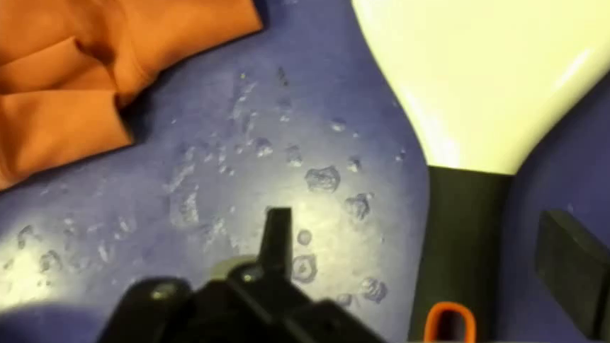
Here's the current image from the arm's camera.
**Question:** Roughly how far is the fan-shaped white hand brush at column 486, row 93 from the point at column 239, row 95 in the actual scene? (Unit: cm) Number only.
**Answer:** 13.7

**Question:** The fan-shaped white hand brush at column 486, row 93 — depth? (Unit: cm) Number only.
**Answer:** 22.9

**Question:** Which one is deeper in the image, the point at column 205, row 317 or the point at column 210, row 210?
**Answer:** point at column 210, row 210

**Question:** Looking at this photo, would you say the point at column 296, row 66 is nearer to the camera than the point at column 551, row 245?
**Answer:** Nope.

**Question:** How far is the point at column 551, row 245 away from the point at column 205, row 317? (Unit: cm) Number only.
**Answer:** 10.1

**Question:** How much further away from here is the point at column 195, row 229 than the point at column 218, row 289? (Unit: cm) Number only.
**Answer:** 17.9

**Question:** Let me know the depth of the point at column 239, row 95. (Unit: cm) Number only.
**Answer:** 29.9

